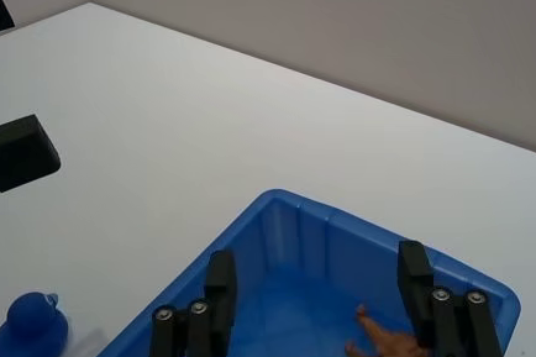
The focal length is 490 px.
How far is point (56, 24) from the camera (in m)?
0.765
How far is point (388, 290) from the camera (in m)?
0.323
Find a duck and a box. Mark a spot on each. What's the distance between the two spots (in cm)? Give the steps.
Duck: pixel (25, 337), depth ≈ 31.3 cm
Box: pixel (282, 205), depth ≈ 34.1 cm
Difference across the image ≈ 18.5 cm
Depth difference = 34.1 − 31.3 = 2.8 cm
Total distance = √(difference across the image² + depth difference²) = √(18.5² + 2.8²) = 18.7 cm
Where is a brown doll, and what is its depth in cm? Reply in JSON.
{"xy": [385, 342], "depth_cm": 29.3}
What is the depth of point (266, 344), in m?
0.326
